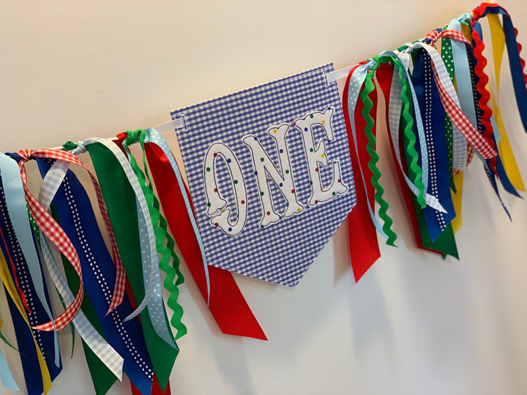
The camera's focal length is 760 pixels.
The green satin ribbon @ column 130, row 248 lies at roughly 27.5 inches from the camera.
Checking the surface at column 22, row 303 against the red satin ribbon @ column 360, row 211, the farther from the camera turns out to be the red satin ribbon @ column 360, row 211.
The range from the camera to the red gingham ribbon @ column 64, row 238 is 25.7 inches.
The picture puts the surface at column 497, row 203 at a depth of 36.2 inches.
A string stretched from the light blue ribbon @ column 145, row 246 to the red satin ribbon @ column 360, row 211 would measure 9.7 inches.
